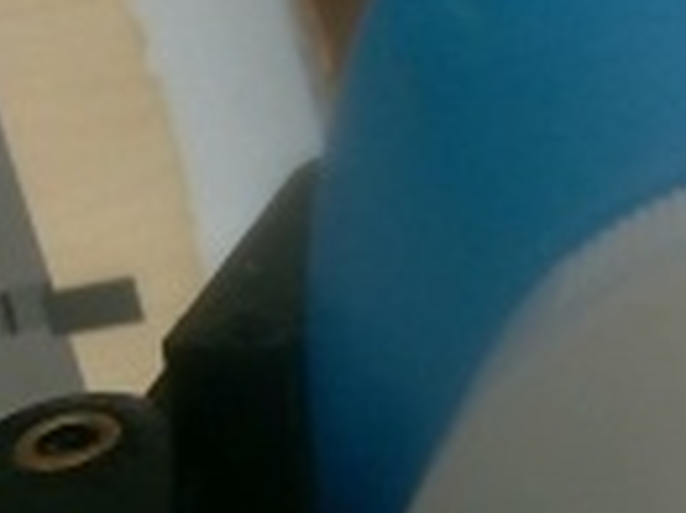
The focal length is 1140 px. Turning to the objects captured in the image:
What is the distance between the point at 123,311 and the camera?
0.551 m

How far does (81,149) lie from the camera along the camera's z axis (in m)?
0.535

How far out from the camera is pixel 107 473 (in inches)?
3.42

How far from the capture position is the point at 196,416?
0.304ft

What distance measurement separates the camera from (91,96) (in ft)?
1.729

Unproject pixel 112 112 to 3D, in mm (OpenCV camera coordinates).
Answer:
(-96, -64, 525)

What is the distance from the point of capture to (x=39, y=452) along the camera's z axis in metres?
0.090

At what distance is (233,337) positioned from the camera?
0.092 meters

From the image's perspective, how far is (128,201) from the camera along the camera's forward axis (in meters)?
0.534

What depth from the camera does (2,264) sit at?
1324 mm
